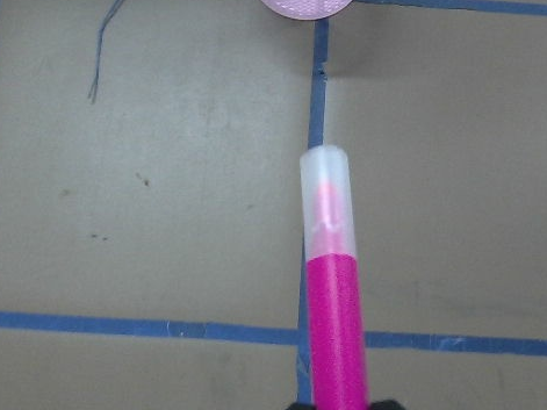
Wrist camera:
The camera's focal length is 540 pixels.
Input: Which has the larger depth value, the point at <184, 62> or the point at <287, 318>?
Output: point at <184, 62>
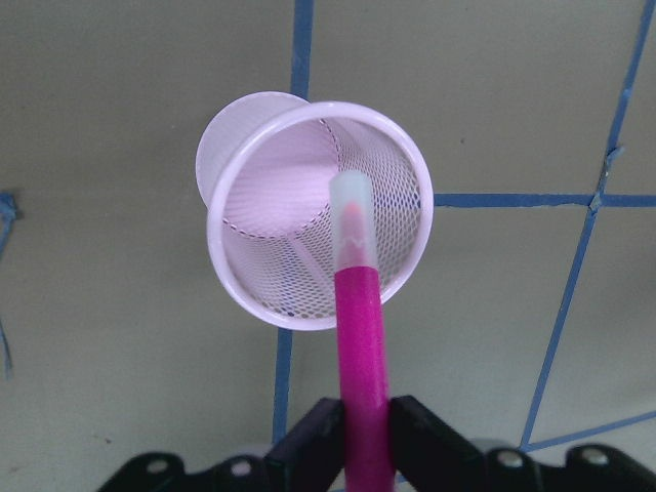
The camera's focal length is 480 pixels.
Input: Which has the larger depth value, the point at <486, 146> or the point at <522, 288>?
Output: point at <522, 288>
